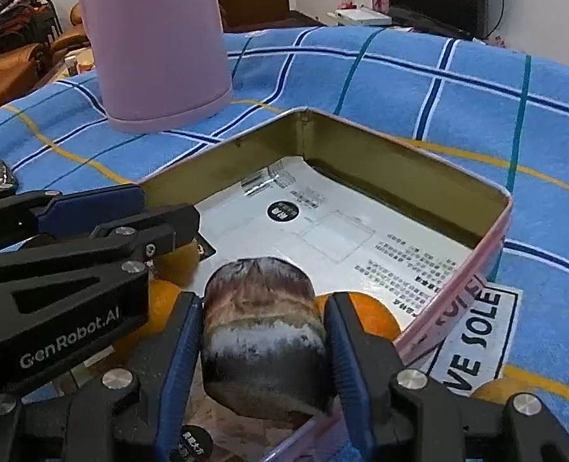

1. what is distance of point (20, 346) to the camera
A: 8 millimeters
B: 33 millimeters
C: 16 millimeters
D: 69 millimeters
D
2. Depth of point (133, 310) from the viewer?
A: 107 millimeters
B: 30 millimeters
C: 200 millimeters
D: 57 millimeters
A
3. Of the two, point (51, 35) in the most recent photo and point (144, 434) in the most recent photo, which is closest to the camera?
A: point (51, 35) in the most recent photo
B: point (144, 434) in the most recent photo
B
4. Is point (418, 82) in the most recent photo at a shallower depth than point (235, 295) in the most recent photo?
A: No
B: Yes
A
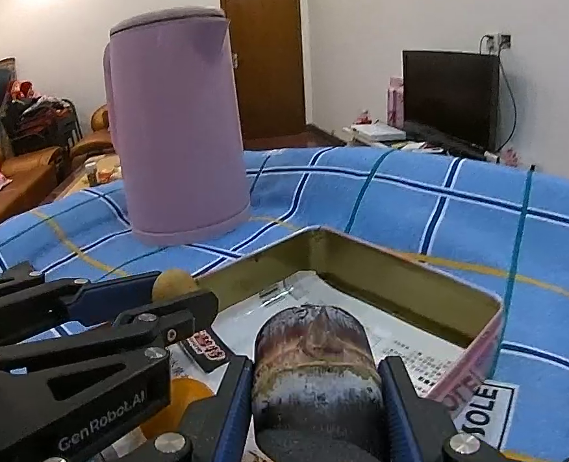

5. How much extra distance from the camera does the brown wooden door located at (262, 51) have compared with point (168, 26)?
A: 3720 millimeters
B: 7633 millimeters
A
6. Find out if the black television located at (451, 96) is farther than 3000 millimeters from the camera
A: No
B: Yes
A
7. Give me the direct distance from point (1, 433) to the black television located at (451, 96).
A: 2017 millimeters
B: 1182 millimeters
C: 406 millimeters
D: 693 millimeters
A
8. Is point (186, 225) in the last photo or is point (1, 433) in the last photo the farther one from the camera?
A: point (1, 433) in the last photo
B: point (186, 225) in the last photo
B
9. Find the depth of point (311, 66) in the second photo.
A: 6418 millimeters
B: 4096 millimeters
B
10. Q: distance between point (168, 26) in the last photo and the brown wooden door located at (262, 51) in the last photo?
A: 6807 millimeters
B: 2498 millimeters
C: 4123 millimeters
C
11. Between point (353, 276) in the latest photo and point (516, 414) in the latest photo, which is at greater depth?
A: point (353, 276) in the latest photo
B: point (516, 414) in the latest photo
A
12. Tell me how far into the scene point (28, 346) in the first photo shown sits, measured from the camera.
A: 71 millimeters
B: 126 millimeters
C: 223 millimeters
A
